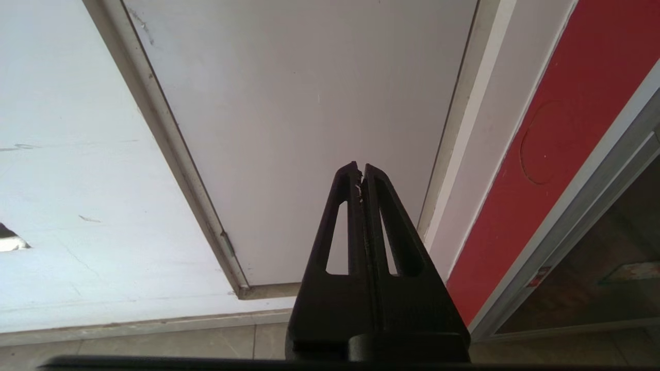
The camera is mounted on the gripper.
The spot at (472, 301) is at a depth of 84.6 cm.
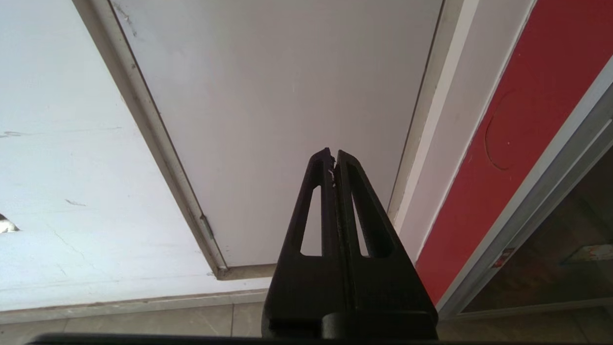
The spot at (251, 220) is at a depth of 90.7 cm.
